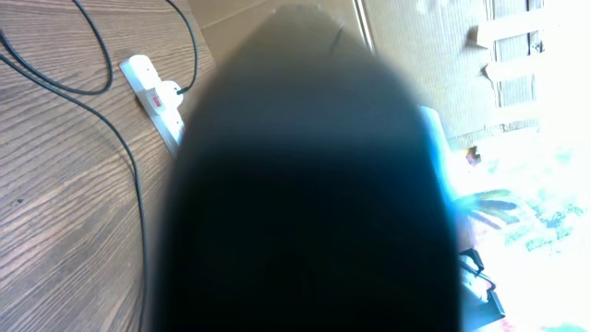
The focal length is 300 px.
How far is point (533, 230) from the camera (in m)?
1.08
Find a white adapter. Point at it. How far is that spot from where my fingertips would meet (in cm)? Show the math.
Where the fingertips would meet: at (293, 273), depth ≈ 9.5 cm
White adapter: at (159, 97), depth ≈ 51.3 cm
Ahead = object depth - fingertip depth = 51.3 - 9.5 = 41.8 cm
Right of the fingertips ≈ -23.4 cm
Down from the fingertips ≈ -15.4 cm
Straight-line distance = sqrt(ahead^2 + right^2 + down^2) = sqrt(41.8^2 + (-23.4)^2 + (-15.4)^2) = 50.3 cm
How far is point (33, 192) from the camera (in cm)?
33.1
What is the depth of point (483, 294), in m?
0.39
